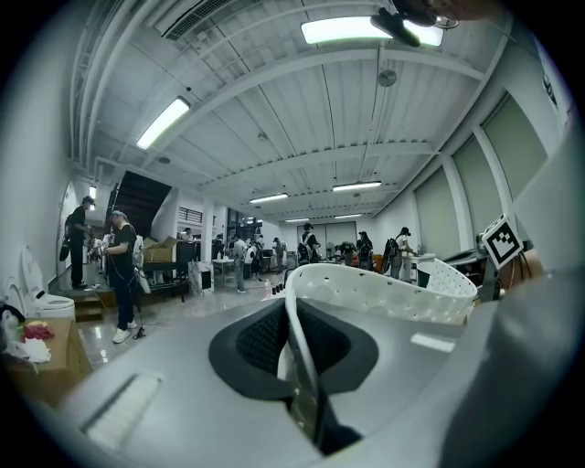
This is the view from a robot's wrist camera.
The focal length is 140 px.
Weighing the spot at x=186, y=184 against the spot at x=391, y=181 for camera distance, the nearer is the spot at x=186, y=184.
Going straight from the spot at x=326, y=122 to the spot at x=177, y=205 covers 12.5 ft.
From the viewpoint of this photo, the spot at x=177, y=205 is 9.8 ft away.
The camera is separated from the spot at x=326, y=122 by 5.7 ft.
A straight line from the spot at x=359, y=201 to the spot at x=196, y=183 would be 18.5 ft long.
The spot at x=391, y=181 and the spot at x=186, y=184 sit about 18.8 ft from each other.
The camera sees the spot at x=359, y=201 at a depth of 16.6 ft.
